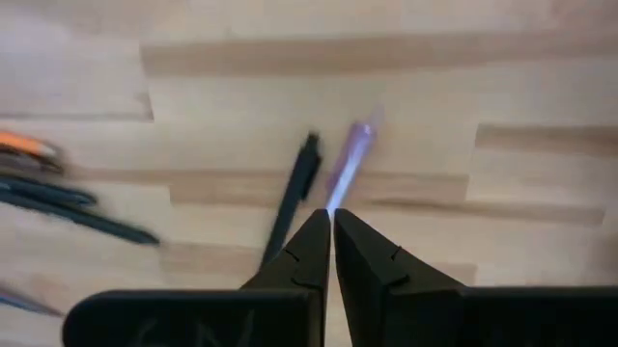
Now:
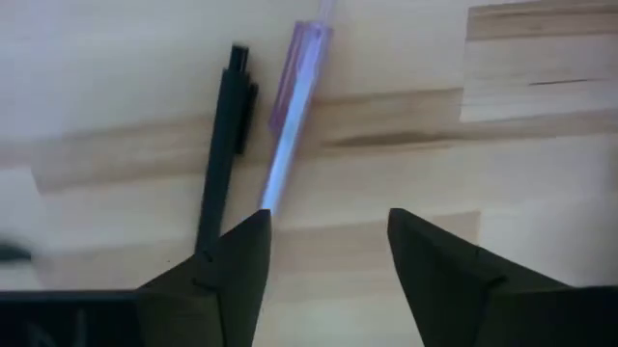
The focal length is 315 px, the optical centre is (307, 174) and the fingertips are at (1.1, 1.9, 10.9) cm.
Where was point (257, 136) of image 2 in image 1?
[315, 191]
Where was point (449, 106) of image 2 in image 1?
[458, 188]
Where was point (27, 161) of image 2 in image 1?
[166, 182]
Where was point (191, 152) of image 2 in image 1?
[270, 193]
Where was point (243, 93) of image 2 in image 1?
[312, 162]
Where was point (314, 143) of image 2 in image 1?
[356, 199]
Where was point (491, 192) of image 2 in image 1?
[487, 252]
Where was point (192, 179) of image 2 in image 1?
[268, 210]
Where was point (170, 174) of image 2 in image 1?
[253, 205]
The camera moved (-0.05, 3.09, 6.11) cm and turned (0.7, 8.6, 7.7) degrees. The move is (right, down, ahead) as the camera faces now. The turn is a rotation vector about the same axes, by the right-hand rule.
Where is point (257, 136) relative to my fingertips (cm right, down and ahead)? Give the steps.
Same point in image 1: (315, 191)
Lens distortion: small
Without the rotation = (315, 191) rotated by (-0.7, -8.6, -7.7) degrees = (270, 197)
Disparity in y = 197 − 136 = 61 px
Pixels from centre = 197 − 174 = 23 px
Depth = (focal length × move down − pixels from centre × move ahead) / disparity = (315 × 3.09 − 23 × 6.11) / 61 = (973.35 − 140.53) / 61 = 832.82 / 61 = 13.7 cm
Right of the camera = (x − centre x) × depth / focal length = (257 − 307) × 13.7 / 315 = -2.2 cm
Down from the camera = (y − centre y) × depth / focal length = (136 − 174) × 13.7 / 315 = -1.7 cm
From the fingertips = (right, down, depth) − fingertips = (-2.2, -1.7, 13.7) − (1.1, 1.9, 10.9) = (-3.3, -3.6, 2.8) cm
Between the fingers? no
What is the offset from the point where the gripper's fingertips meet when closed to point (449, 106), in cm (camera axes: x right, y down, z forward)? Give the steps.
Same point in image 1: (458, 188)
Lens distortion: small
Without the rotation = (458, 188) rotated by (-0.7, -8.6, -7.7) degrees = (404, 175)
Disparity in y = 175 − 106 = 69 px
Pixels from centre = 175 − 174 = 1 px
Depth = (focal length × move down − pixels from centre × move ahead) / disparity = (315 × 3.09 − 1 × 6.11) / 69 = (973.35 − 6.11) / 69 = 967.24 / 69 = 14.0 cm
Right of the camera = (x − centre x) × depth / focal length = (449 − 307) × 14.0 / 315 = 6.3 cm
Down from the camera = (y − centre y) × depth / focal length = (106 − 174) × 14.0 / 315 = -3.0 cm
From the fingertips = (right, down, depth) − fingertips = (6.3, -3.0, 14.0) − (1.1, 1.9, 10.9) = (5.2, -4.9, 3.1) cm
Between the fingers? no
